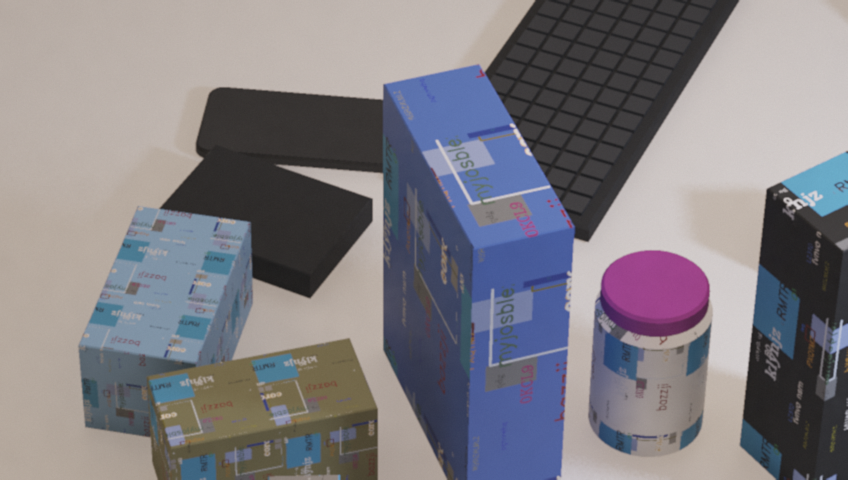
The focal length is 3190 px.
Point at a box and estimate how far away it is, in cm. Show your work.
Location: (266, 417)
Edge pixels: (149, 408), (377, 408)
Size in the image = 377 - 149 = 228 px
Actual size ≈ 13.6 cm
Distance = focal length × actual size / size in the image = 3190 × 13.6 / 228 = 190.3 cm
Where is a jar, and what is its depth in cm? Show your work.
Location: (650, 353)
Edge pixels: (644, 456), (657, 250)
Size in the image = √((657 - 644)² + (456 - 250)²) = 206 px
Actual size ≈ 12.9 cm
Distance = focal length × actual size / size in the image = 3190 × 12.9 / 206 = 199.8 cm
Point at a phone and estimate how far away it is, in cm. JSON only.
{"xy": [295, 128], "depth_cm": 219.1}
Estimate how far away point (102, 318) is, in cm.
195.3
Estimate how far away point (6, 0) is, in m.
2.31
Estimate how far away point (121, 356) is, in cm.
193.3
